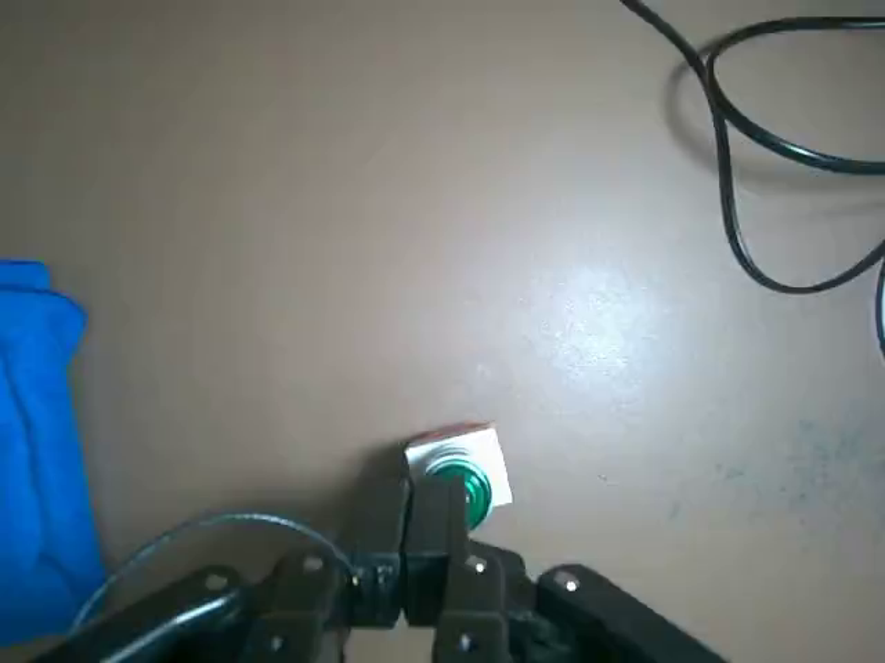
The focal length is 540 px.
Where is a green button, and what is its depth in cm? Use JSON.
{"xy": [477, 500], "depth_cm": 18.0}
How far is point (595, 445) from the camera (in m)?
0.254
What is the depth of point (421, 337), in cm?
25.7
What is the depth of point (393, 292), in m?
0.258
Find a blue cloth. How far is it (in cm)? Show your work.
Location: (42, 456)
Opposite edges: (52, 289), (52, 633)
Size in the image = 633 - 289 = 344 px
Physical size ~ 15.9 cm
Distance = focal length * physical size / size in the image = 540 * 15.9 / 344 = 25.0 cm
